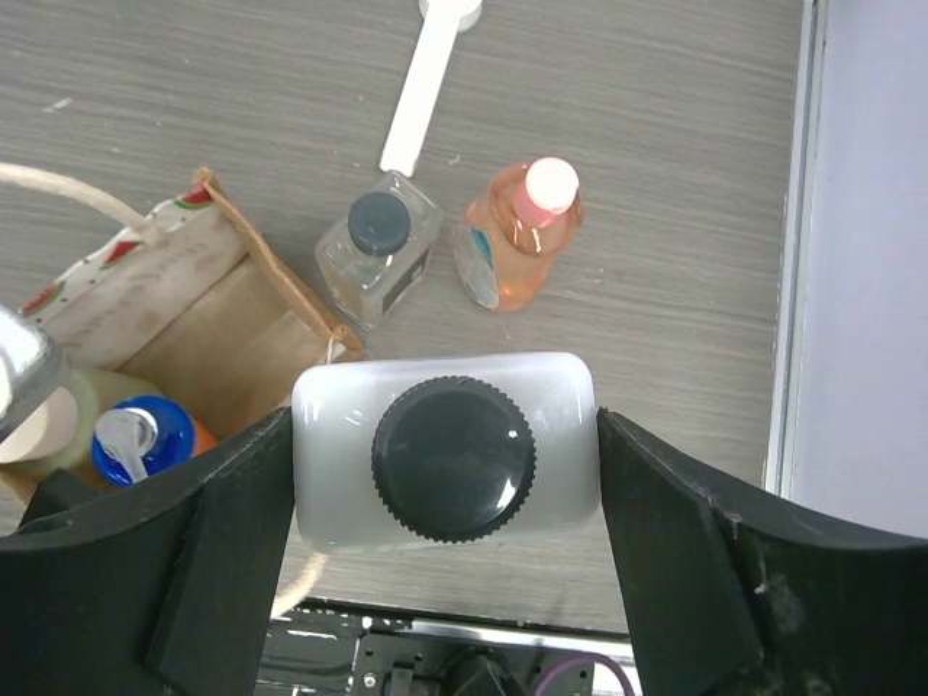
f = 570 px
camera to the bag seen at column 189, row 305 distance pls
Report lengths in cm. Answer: 47.1 centimeters
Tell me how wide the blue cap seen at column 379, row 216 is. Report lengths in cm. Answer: 3.4 centimeters
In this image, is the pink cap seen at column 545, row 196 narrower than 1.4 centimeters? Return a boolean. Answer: false
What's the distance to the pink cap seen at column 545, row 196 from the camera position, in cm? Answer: 31.0 centimeters
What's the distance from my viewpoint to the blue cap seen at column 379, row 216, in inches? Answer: 12.6 inches
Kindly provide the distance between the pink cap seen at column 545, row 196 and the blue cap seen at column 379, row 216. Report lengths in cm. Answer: 9.3 centimeters
